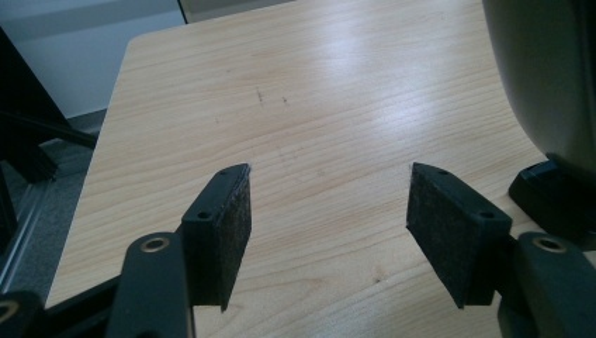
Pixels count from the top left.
### the surface at (359, 276) vs the surface at (37, 242), which is further away
(A) the surface at (359, 276) (B) the surface at (37, 242)
B

### The surface at (44, 247) nearer to the lens than the surface at (290, 134)?
(A) No (B) Yes
A

### Could you estimate how far the surface at (442, 235) is from the camera?
(A) 15.7 centimetres (B) 29.3 centimetres (C) 8.4 centimetres (D) 4.5 centimetres
C

### How far back from the lens is the surface at (501, 113)?
(A) 13.1 centimetres (B) 22.7 centimetres
B

